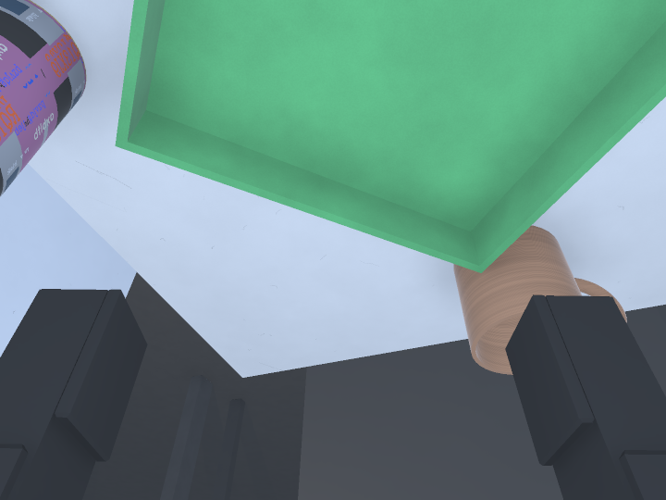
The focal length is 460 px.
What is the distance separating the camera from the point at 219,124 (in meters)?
0.277

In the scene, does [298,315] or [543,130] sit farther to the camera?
[298,315]

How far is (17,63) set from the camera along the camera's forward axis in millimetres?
205

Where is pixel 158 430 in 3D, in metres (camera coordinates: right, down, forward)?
(-0.919, 0.949, 2.450)

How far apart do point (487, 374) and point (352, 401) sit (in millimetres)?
186

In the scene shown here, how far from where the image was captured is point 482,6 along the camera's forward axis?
8.94 inches

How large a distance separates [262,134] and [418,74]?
0.097 m

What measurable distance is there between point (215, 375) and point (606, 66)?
78.58 inches

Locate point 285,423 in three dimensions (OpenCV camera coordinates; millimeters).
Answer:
(-242, 880, 2359)

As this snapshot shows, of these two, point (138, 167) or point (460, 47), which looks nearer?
point (460, 47)

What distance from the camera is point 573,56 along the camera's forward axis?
24.4 cm

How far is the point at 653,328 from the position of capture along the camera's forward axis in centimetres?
57.4

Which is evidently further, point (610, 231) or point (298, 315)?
point (298, 315)

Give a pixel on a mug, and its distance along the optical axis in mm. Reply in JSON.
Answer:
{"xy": [512, 293], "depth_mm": 296}

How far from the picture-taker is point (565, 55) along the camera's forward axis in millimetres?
243

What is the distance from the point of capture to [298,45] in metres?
0.243

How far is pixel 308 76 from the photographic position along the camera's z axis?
0.835 ft

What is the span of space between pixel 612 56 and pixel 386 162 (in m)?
0.132
